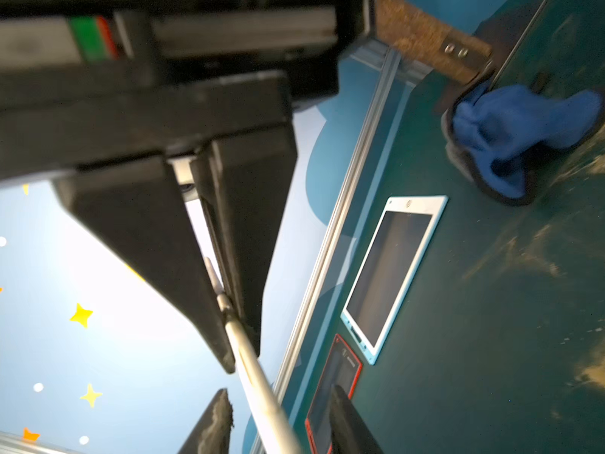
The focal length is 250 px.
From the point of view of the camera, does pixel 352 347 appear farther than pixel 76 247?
No

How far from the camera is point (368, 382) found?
0.42 metres

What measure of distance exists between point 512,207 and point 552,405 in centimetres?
18.1

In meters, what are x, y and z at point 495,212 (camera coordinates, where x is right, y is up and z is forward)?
(0.222, 0.014, 0.320)

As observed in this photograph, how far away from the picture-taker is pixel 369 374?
0.42 metres

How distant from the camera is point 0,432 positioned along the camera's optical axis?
1.711ft

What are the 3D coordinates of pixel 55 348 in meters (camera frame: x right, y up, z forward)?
(-0.603, -0.275, 0.543)

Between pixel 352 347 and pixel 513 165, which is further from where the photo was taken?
pixel 352 347

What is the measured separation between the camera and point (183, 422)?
0.60 meters

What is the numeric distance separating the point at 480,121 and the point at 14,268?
0.92m

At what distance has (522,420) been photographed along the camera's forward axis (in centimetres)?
21.7

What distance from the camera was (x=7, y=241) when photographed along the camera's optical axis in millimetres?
521

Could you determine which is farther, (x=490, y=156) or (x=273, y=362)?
(x=273, y=362)

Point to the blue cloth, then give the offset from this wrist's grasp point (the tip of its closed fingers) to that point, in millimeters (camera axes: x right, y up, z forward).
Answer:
(509, 129), offset (219, 149, 201)

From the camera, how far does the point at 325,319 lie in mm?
656

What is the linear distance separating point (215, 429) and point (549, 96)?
1.408 feet

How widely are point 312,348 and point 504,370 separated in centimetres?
47.5

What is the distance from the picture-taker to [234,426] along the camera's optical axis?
63.2 cm
